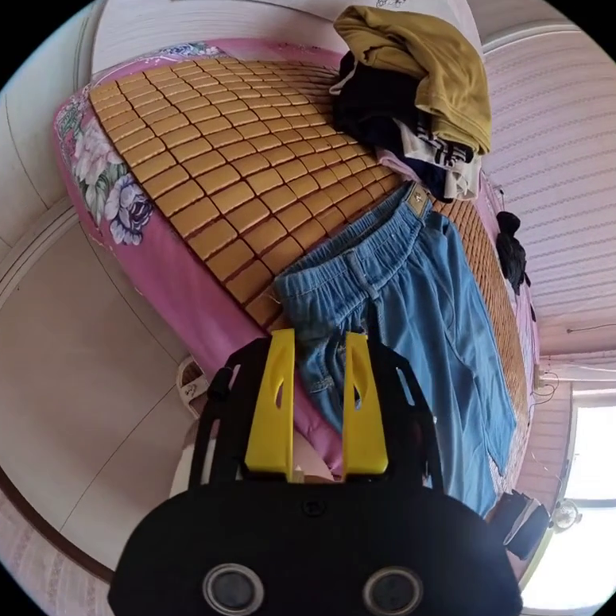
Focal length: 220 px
I want the one farther from the camera, point (261, 133) or point (246, 447).
=> point (261, 133)
Measured from the camera, is point (485, 408) farther than point (288, 272)?
=> yes
How far does point (222, 142) lie from the point of view of this shot? (Unit: millimeters)
=> 188 millimeters
Looking at this photo, what's the depth of point (385, 134)? (Unit: millimeters)
=> 271 millimeters
In this picture, how far from the camera is point (134, 369)? (Unit: millimeters)
=> 492 millimeters
